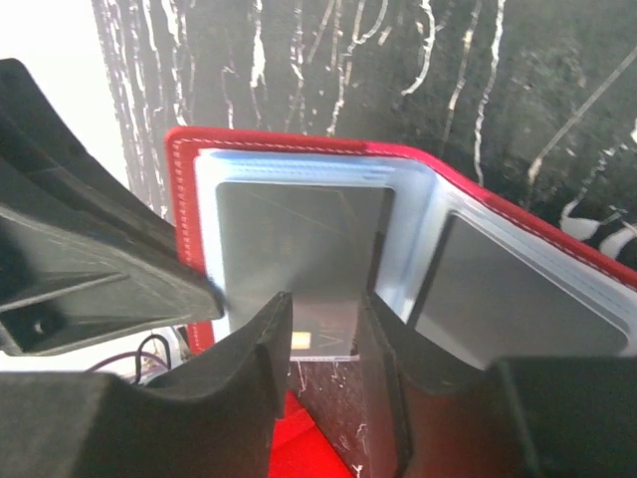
Determine the distance from point 313,151 to point 613,174. In meters, please. Answer in JSON. -> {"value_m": 0.078}
How far back from the lens is point 276,207 in meters? Answer in JSON. -> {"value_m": 0.137}
From the camera's point of view, which is nearer: point 32,86 or point 175,46? Answer in JSON. -> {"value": "point 32,86"}
What distance separates point 613,174 from the camera in meters? Answer in JSON. -> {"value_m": 0.102}
